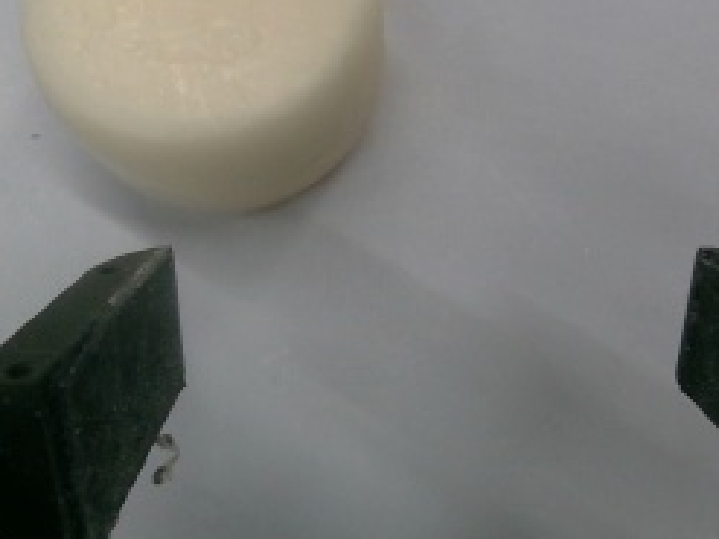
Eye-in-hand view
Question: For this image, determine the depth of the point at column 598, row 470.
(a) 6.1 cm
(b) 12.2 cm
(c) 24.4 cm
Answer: b

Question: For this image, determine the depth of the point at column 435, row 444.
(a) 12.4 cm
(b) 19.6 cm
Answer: a

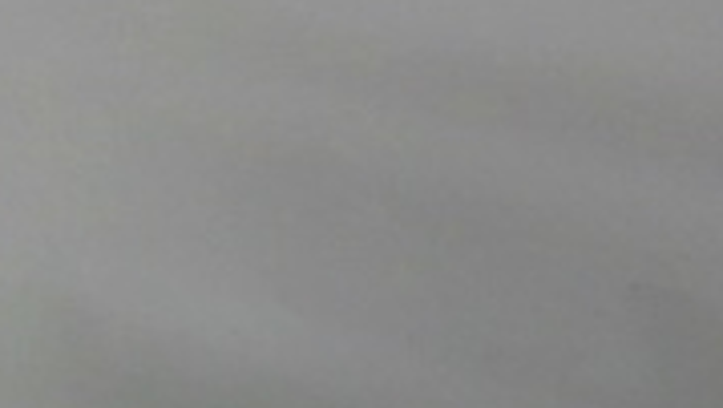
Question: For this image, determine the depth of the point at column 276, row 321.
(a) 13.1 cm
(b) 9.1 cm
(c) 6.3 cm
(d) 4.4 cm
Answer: a

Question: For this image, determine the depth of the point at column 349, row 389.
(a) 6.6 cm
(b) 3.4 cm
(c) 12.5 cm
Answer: c

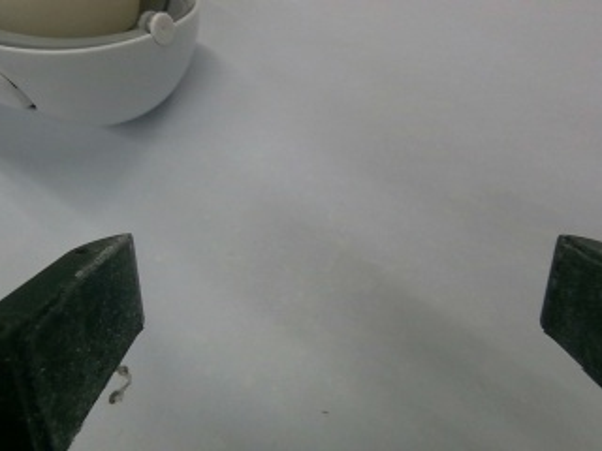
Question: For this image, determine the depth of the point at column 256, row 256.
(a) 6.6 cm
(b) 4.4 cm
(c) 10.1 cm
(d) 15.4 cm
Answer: d

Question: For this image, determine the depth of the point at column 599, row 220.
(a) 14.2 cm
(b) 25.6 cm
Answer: a

